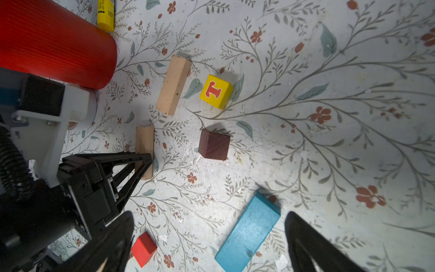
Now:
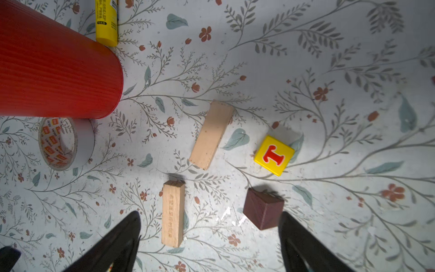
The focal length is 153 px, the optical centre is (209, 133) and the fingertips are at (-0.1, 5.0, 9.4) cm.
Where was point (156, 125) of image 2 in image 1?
[137, 86]
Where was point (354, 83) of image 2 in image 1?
[282, 22]
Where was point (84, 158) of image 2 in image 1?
[89, 122]
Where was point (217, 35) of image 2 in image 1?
[179, 6]
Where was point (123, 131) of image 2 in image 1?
[115, 96]
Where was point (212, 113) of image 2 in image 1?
[172, 66]
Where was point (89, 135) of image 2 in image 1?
[92, 102]
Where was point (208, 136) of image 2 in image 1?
[169, 85]
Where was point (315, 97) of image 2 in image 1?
[252, 40]
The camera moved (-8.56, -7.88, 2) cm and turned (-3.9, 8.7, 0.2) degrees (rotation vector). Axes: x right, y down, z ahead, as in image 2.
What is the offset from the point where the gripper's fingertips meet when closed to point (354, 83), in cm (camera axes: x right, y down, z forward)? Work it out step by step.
In image 1: (282, 22)
Lens distortion: small
Without the rotation = (282, 22) rotated by (3.9, -8.7, -0.2) degrees = (258, 12)
Disparity in x = 258 - 354 = -96 px
Pixels from centre = 258 - 209 = 49 px
Depth = (focal length * move right - pixels from centre * move ahead) / disparity = (153 * (-8.56) - 49 * 2) / (-96) = (-1309.68 - 98) / (-96) = -1407.68 / (-96) = 14.7 cm
Right of the camera ≈ 14.0 cm
Down from the camera ≈ -4.5 cm
Offset = (right, down, depth) - fingertips = (14.0, -4.5, 14.7) - (-0.1, 5.0, 9.4) = (14.1, -9.5, 5.3) cm
Would the fingertips close on that exact spot? no
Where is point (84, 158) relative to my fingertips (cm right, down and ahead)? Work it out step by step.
In image 1: (89, 122)
Lens distortion: small
Without the rotation = (89, 122) rotated by (3.9, -8.7, -0.2) degrees = (45, 110)
Disparity in y = 110 - 158 = -48 px
Pixels from centre = 110 - 133 = -23 px
Depth = (focal length * move down - pixels from centre * move ahead) / disparity = (153 * (-7.88) - (-23) * 2) / (-48) = (-1205.64 - (-46)) / (-48) = -1159.64 / (-48) = 24.2 cm
Right of the camera ≈ -19.8 cm
Down from the camera ≈ 3.7 cm
Offset = (right, down, depth) - fingertips = (-19.8, 3.7, 24.2) - (-0.1, 5.0, 9.4) = (-19.7, -1.3, 14.8) cm
Would the fingertips close on that exact spot? no
